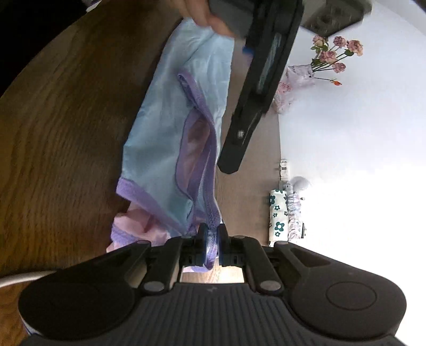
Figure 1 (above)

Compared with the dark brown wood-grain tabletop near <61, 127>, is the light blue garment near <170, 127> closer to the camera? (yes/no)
no
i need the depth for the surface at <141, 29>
around 13.9 cm
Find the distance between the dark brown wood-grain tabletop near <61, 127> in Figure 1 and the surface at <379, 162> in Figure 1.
around 95.2 cm
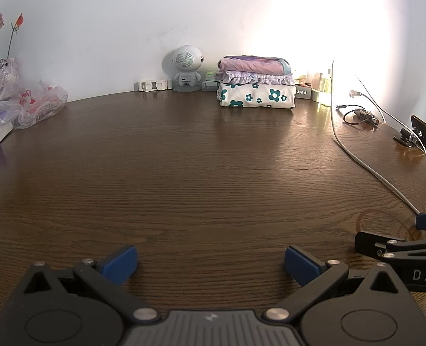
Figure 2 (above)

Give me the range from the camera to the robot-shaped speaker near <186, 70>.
around 57.4 cm
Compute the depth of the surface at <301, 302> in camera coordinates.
around 5.9 cm
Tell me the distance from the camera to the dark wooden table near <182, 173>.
around 24.5 cm
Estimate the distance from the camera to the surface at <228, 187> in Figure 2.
around 22.3 cm
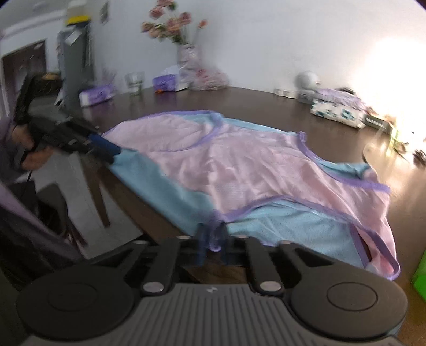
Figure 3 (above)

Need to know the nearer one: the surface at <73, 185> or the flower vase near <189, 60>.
the flower vase near <189, 60>
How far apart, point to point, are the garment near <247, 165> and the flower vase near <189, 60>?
around 94.5 cm
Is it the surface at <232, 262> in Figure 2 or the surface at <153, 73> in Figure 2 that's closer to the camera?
the surface at <232, 262> in Figure 2
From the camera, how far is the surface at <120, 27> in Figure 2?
around 53.1 cm
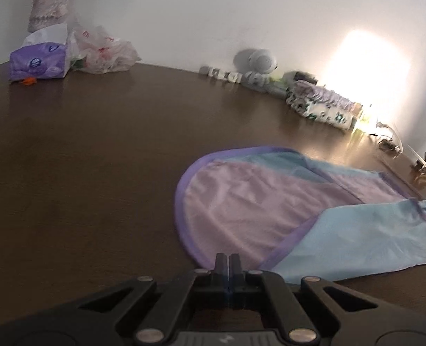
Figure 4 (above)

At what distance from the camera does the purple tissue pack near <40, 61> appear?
around 41.6 cm
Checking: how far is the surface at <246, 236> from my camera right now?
around 20.8 cm
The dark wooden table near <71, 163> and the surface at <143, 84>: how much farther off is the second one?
around 29.2 cm
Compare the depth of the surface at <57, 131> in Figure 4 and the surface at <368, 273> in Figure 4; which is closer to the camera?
the surface at <368, 273> in Figure 4
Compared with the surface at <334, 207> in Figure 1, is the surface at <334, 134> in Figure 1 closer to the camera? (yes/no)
no
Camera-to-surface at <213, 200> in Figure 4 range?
around 24.0 cm
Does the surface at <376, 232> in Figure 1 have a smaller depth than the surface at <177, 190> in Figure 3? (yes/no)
no
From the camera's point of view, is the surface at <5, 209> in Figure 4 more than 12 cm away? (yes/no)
yes
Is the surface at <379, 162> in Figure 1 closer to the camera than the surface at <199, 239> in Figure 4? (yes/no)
no
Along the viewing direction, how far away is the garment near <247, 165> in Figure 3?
around 26.7 cm
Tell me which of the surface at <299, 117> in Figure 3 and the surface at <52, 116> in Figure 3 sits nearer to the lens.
the surface at <52, 116> in Figure 3
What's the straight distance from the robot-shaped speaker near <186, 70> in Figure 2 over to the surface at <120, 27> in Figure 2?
around 26.3 cm
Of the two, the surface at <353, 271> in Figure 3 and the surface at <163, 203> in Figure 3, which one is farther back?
the surface at <163, 203> in Figure 3
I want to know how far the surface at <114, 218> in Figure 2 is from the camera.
around 18.5 cm
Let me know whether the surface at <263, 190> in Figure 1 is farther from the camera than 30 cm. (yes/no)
yes
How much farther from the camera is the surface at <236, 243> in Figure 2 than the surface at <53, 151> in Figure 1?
8.2 cm
